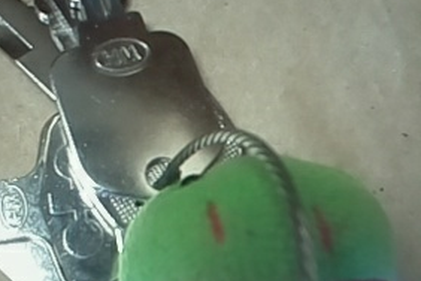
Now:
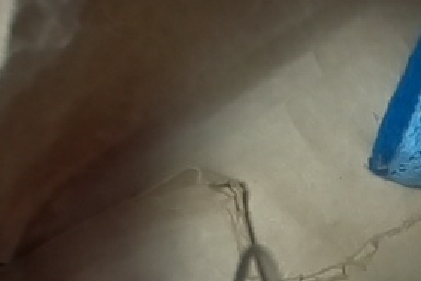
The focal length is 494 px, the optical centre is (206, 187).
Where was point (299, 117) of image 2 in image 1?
out of view
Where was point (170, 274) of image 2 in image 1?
out of view
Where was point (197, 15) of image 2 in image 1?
out of view
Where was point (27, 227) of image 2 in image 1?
out of view
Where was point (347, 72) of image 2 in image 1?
out of view
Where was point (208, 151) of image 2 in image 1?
out of view
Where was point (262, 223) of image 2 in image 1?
out of view
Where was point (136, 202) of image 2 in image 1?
out of view
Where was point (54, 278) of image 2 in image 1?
out of view
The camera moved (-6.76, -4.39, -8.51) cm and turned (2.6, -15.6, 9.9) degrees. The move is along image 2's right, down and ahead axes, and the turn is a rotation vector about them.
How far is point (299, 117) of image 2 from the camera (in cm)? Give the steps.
In image 1: out of view, so can't triangulate
Estimated depth ~ 18.2 cm
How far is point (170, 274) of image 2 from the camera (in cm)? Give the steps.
In image 1: out of view, so can't triangulate
Estimated depth ~ 18.6 cm
